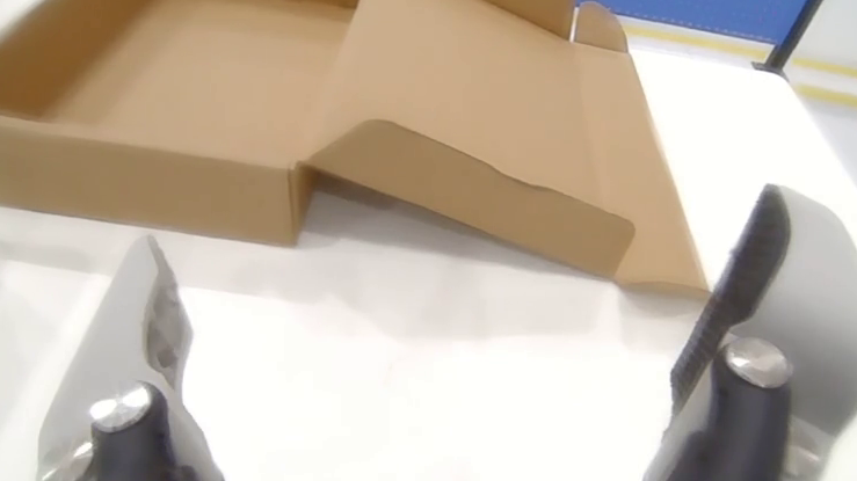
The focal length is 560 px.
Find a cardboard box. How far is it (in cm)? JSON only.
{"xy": [205, 67], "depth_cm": 45.5}
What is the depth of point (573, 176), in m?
0.392
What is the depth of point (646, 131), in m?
0.480
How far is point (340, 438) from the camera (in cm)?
26.8
